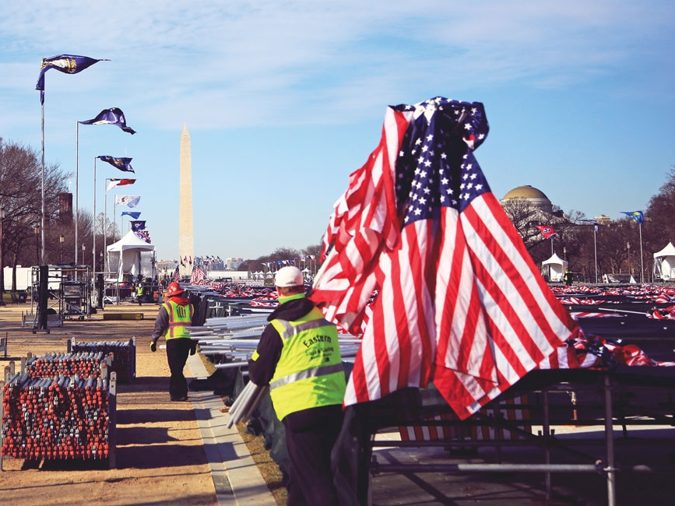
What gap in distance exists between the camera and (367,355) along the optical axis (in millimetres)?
6008

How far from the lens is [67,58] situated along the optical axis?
96.4 feet

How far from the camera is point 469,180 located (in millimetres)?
6546

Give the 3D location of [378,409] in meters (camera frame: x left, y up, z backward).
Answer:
(-0.29, -1.12, -6.45)

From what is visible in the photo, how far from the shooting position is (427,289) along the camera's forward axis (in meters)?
6.28

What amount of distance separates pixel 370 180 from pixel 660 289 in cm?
2876

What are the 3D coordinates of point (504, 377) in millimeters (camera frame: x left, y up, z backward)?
(-1113, -831, -6019)

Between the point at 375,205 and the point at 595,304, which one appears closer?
the point at 375,205

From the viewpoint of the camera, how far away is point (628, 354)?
7257 millimetres

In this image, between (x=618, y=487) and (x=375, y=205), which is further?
(x=618, y=487)

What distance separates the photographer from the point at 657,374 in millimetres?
7386

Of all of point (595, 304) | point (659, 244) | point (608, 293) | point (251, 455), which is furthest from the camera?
point (659, 244)

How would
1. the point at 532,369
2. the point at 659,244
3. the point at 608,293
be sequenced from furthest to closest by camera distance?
1. the point at 659,244
2. the point at 608,293
3. the point at 532,369

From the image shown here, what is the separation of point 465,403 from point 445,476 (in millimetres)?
3241

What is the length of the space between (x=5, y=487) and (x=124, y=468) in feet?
4.19

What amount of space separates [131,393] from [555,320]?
10.4 metres

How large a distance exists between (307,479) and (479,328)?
5.10 ft

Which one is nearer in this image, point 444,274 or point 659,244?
point 444,274

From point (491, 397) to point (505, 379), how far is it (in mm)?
158

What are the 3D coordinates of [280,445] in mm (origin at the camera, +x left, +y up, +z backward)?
(558, -1892, -8891)

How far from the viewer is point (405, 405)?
6.31 m

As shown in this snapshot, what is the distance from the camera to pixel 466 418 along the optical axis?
238 inches

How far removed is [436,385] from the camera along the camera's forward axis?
6.11 metres
